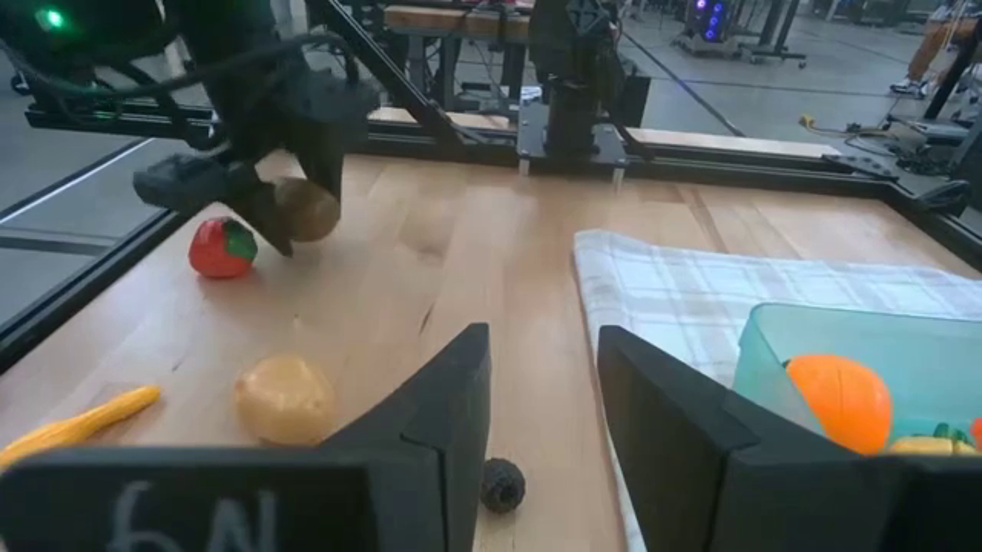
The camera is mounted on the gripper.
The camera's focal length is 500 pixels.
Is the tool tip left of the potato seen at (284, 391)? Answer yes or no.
no
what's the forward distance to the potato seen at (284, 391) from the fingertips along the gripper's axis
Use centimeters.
approximately 11.0 cm
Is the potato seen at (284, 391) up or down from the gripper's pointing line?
down
